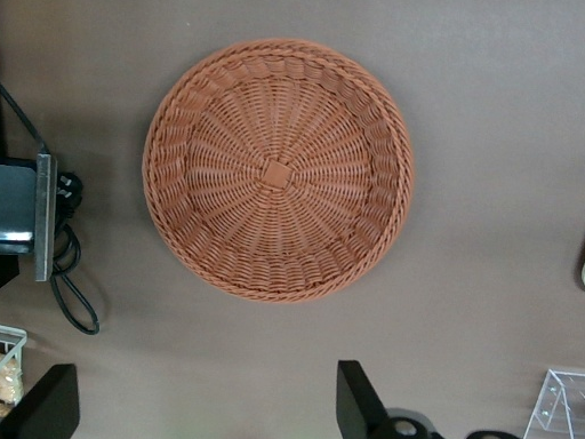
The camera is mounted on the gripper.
> Where in the image do you see the round reddish-brown wicker basket, and how far from the camera (in millimetres)?
(278, 170), 515 mm
> Estimate depth: pixel (317, 346). I need it in millimetres.
617
> Tell me the distance between the camera and pixel (285, 265). I need it in millimetres.
551
